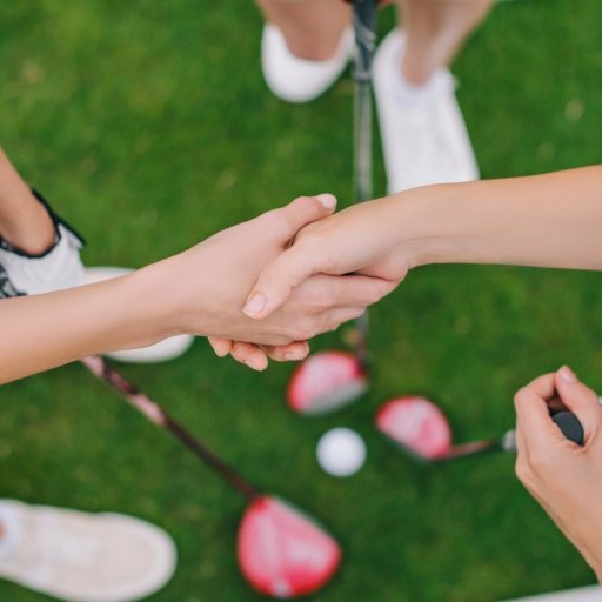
Q: Determine the distance from the golf club at pixel (435,430) to the white sneaker at pixel (420,124). In centimetres, please. Just the number.
A: 31
Q: Between point (12,477) and point (138,495), how far is it (centimetres)? Just the number.
A: 13
Q: I'd like the distance from the camera to the golf club at pixel (435,430). In centimetres, please. Just the number.
A: 99
Q: distance point (572,336) and point (11,326)
In centimetres, please. Just the number.
A: 61
Q: Compared with point (11,326), is the white sneaker at pixel (420,124) closer to the camera?
A: no
Q: what is distance of point (572,336) to the camera
In centimetres, please. Just the number.
A: 104
Q: what depth is point (12,477) at
In centimetres, please. Just the number.
A: 101
